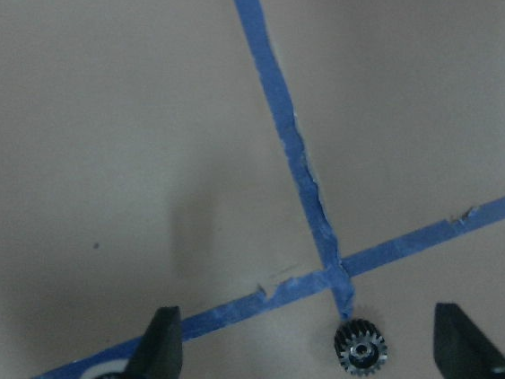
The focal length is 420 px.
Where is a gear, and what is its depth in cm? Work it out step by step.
Location: (361, 347)
Opposite edges: (338, 355), (383, 339)
Size in pixels = sqrt((383 - 338)^2 + (355 - 339)^2) = 48 px
Physical size ≈ 2.1 cm
Distance = focal length * physical size / size in pixels = 420 * 2.1 / 48 = 18.4 cm
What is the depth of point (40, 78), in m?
0.17
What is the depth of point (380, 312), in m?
0.19
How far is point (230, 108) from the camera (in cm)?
17.5
